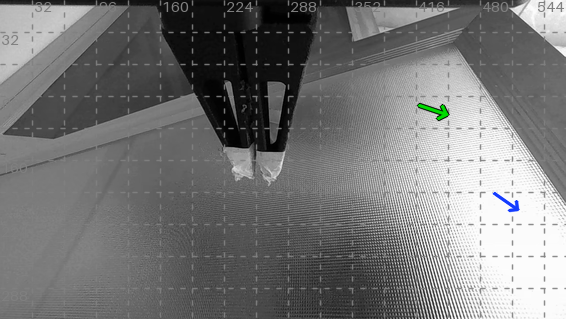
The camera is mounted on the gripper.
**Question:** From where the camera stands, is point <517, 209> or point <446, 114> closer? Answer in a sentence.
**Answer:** Point <517, 209> sits closer.

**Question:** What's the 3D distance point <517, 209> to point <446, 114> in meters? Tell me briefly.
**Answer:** 0.150 metres or so.

